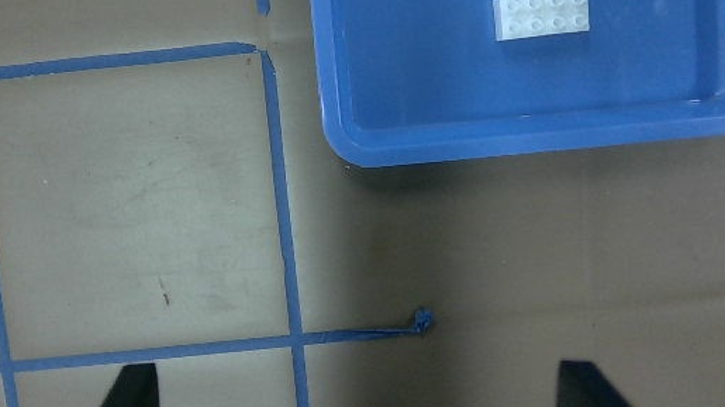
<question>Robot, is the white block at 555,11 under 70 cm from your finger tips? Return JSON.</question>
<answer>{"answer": true}</answer>
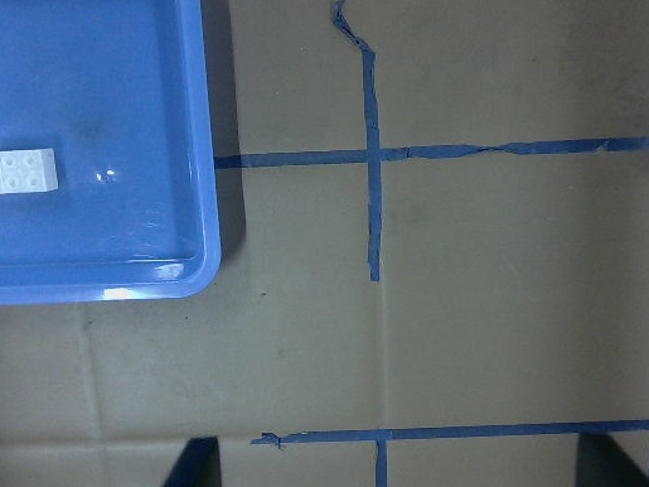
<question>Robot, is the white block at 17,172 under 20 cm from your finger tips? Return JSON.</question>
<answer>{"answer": false}</answer>
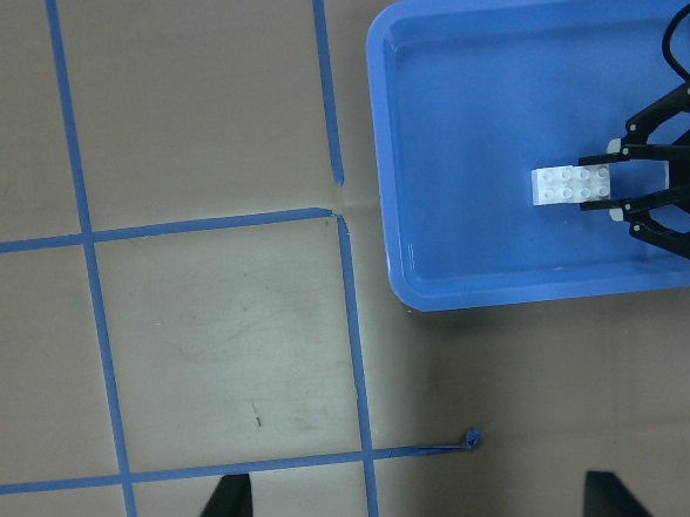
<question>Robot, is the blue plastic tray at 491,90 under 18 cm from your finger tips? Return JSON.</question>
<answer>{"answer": false}</answer>
